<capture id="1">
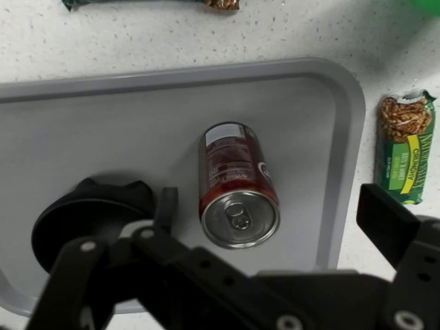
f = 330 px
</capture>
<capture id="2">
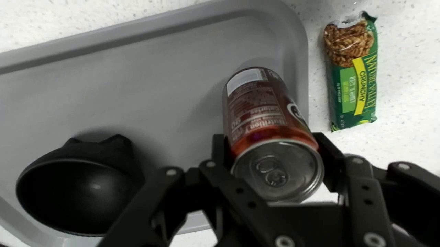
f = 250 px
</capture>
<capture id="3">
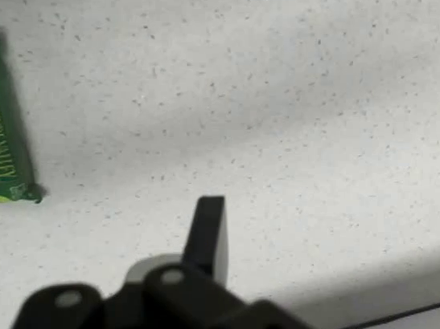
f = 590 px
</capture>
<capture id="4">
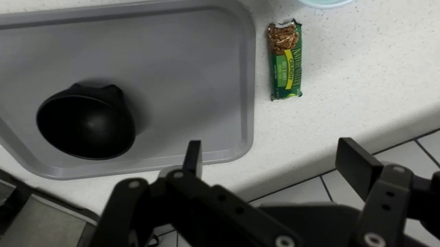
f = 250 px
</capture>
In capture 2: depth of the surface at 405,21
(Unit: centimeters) 23.2
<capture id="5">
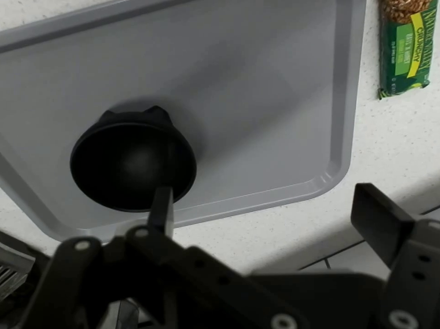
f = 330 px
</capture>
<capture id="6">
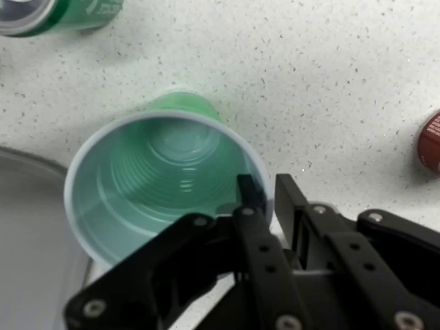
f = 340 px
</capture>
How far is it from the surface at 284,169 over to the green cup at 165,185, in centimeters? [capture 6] 10.0
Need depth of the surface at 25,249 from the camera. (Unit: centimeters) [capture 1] 37.3
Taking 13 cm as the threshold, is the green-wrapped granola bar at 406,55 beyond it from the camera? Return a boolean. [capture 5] true
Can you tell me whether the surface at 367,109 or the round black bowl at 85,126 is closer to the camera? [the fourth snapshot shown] round black bowl at 85,126
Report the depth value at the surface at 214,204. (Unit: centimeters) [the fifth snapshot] 46.8
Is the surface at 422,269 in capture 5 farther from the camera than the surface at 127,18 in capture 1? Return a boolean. false
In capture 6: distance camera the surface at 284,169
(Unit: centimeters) 27.6
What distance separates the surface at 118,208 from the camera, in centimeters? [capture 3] 41.4
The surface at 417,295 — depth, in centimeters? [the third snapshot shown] 50.9
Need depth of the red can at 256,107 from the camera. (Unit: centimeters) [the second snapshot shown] 15.7
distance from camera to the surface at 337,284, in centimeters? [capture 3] 49.0
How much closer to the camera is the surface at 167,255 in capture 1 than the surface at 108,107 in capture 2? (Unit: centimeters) 16.1
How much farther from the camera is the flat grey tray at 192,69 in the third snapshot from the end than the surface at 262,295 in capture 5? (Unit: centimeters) 28.6
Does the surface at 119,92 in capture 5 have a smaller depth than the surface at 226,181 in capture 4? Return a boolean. true
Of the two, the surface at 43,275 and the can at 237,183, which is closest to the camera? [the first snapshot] can at 237,183
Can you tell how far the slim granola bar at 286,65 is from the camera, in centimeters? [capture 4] 34.9
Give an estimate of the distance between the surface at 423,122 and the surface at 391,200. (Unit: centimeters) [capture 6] 6.8
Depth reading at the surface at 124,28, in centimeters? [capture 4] 31.8
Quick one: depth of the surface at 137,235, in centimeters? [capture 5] 10.9
